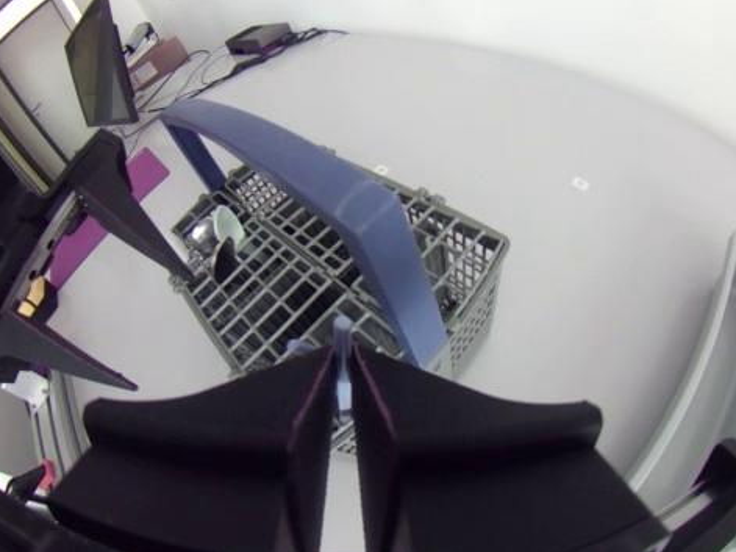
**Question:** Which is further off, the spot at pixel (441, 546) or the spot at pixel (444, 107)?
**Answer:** The spot at pixel (444, 107).

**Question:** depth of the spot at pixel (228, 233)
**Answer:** ~21.1 cm.

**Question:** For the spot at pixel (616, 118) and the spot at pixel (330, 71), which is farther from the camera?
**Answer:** The spot at pixel (330, 71).

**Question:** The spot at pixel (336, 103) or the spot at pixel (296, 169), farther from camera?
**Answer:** The spot at pixel (336, 103).

